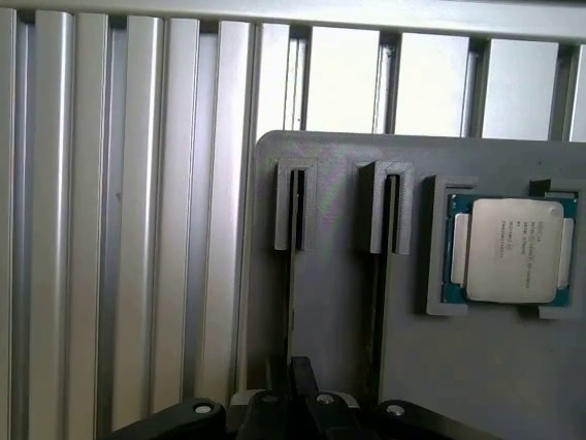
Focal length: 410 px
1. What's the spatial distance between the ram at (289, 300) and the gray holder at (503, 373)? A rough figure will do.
About 10 centimeters.
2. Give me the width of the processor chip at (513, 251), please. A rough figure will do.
Somewhere near 4 centimeters.
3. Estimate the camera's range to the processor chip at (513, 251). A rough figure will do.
About 16 centimeters.
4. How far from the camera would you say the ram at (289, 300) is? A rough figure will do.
Approximately 17 centimeters.
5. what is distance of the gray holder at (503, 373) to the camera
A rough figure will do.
18 centimeters from the camera.
